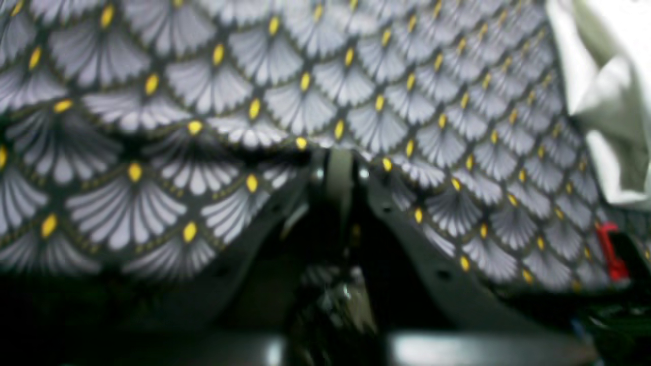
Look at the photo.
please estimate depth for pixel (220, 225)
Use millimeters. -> It's about 113mm away.
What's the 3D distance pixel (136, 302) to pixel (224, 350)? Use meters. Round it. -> My estimate is 0.09m.
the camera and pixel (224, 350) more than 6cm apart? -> No
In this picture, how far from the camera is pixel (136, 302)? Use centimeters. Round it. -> It's roughly 10cm from the lens.
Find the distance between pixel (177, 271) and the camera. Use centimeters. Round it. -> Roughly 10cm.
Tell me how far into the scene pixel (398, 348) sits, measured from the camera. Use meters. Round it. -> The camera is 0.04m from pixel (398, 348).
